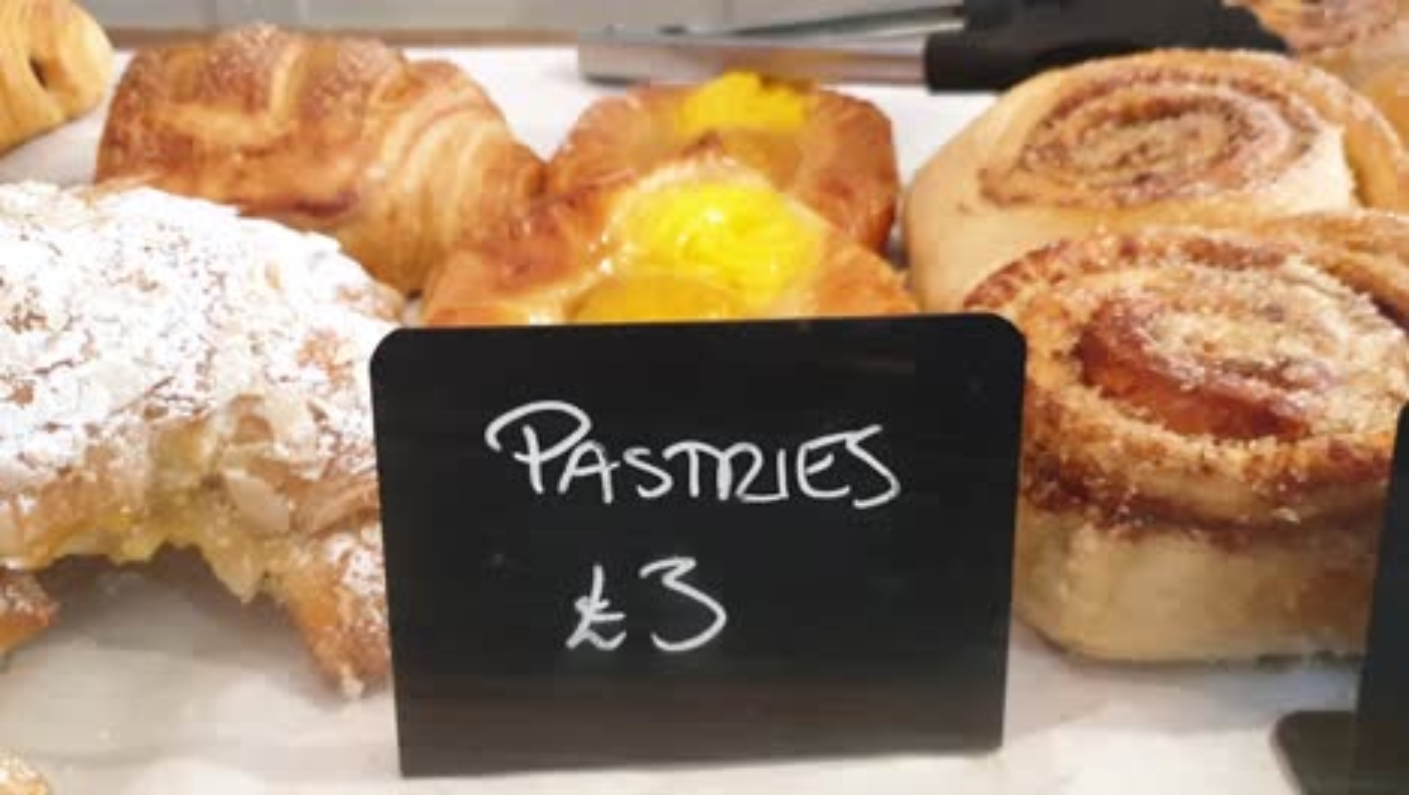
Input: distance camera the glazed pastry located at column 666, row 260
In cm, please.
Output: 55.8 centimeters
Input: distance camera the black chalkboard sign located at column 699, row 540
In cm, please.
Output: 47.2 centimeters
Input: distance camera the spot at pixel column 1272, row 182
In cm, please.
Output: 57.6 centimeters
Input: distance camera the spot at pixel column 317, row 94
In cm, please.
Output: 61.9 centimeters
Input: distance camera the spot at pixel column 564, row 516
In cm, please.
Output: 46.8 centimeters
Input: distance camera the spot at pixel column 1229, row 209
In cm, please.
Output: 57.2 centimeters
